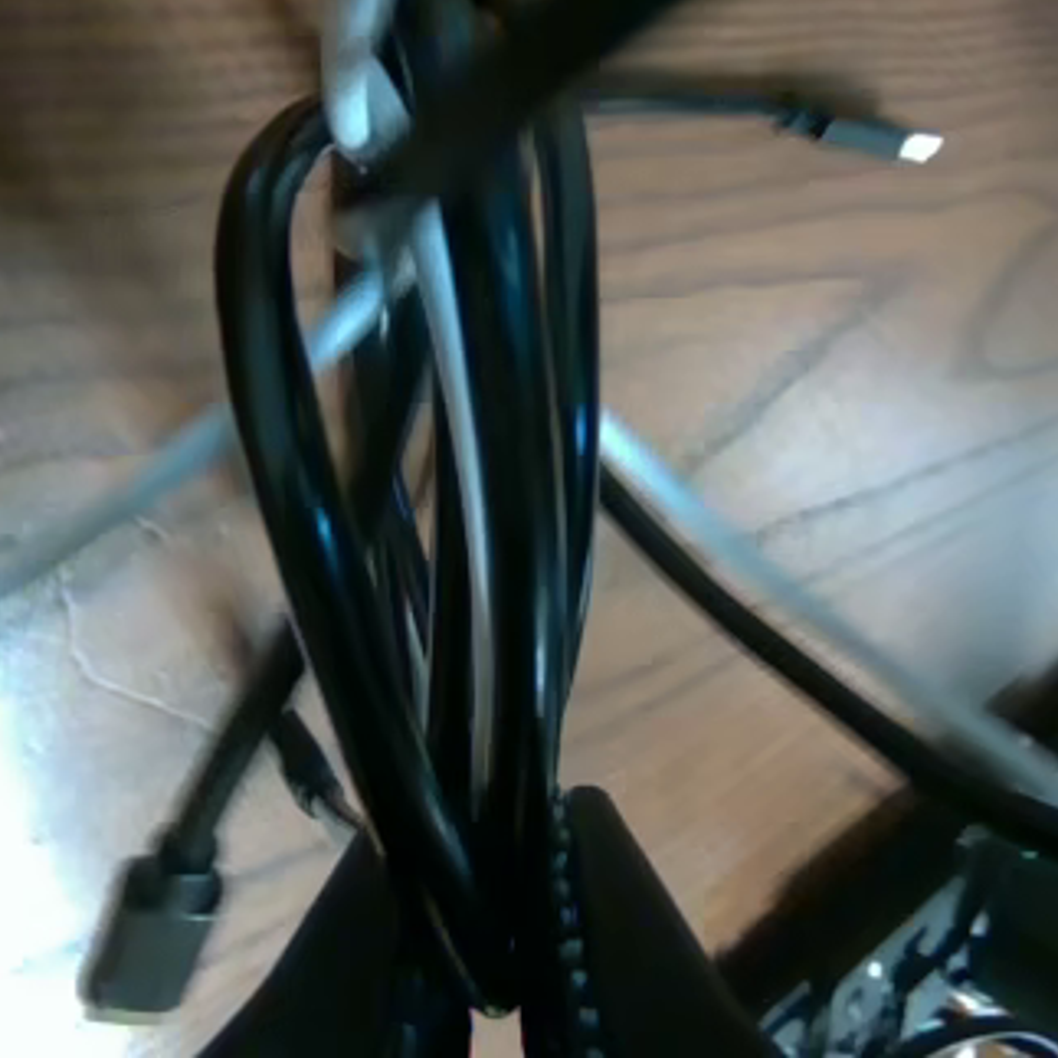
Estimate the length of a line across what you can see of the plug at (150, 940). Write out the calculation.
Actual size ≈ 1.8 cm
Edges: (103, 922), (198, 958)
Size in the image = √((198 - 103)² + (958 - 922)²) = 102 px
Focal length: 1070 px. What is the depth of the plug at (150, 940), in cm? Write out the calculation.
Depth = focal length × actual size / size in the image = 1070 × 1.8 / 102 = 18.9 cm
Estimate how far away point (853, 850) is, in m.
0.361
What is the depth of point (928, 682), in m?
0.363
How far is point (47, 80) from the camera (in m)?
0.132
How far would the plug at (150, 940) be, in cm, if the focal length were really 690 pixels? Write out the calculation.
Depth = focal length × actual size / size in the image = 690 × 1.8 / 102 = 12.2 cm
